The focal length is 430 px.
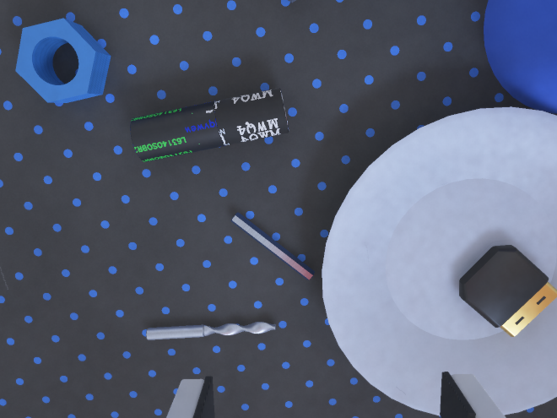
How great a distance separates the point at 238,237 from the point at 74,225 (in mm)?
85

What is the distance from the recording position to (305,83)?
20.4 cm

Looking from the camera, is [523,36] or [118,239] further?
[118,239]

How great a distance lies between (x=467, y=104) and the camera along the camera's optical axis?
8.07 inches

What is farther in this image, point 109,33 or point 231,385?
point 231,385

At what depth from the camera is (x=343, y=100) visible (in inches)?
8.09

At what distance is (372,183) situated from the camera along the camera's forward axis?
0.20m

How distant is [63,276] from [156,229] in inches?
2.26

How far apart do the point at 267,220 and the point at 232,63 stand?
0.259ft

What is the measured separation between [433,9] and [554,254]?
138 millimetres

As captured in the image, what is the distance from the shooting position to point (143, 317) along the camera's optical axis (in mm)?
234

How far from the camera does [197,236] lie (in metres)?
0.22

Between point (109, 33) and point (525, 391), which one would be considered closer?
point (109, 33)

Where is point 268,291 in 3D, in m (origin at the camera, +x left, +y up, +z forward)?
(0.005, -0.044, 0.229)

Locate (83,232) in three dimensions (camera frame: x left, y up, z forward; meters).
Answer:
(0.101, -0.012, 0.223)

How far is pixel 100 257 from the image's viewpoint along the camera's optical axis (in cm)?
22.6

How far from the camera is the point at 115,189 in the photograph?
0.713 feet

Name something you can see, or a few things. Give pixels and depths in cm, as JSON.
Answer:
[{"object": "battery", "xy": [209, 125], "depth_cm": 18.8}, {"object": "plate", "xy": [440, 236], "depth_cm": 21.7}, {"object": "plug", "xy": [506, 289], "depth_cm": 21.2}]
